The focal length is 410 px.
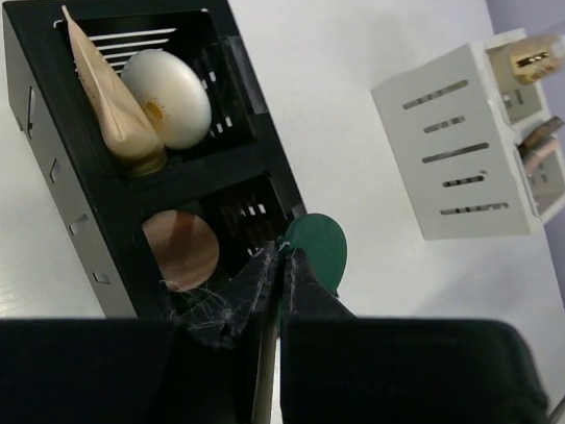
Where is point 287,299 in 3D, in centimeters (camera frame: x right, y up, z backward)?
(0.1, -2.0, -9.4)

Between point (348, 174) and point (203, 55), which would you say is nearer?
point (203, 55)

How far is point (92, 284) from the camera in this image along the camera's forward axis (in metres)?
0.285

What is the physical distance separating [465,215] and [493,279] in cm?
18.2

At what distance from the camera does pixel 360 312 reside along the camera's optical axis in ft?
1.371

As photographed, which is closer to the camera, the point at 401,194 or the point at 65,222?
the point at 65,222

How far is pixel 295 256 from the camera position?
131mm

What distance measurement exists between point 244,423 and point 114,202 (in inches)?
5.41

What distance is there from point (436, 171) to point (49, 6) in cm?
37.1

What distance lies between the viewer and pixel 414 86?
0.416 metres

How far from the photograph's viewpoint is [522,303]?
0.584m

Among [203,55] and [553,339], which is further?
[553,339]

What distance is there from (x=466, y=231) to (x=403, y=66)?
0.218 metres

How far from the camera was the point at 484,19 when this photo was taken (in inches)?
24.26

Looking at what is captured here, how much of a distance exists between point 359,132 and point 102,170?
31.7 centimetres

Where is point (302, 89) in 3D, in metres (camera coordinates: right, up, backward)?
(0.021, 0.124, -0.411)

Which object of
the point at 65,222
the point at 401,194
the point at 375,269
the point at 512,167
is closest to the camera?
the point at 65,222

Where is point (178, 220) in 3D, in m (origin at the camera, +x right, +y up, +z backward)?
(-0.071, -0.006, -0.286)

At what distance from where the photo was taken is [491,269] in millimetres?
551

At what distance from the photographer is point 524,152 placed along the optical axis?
37.9cm

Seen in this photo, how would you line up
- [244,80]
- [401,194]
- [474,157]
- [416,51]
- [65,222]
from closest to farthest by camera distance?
[244,80] → [65,222] → [474,157] → [401,194] → [416,51]

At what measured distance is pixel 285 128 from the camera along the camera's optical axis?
0.394m

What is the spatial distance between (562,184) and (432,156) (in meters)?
0.142
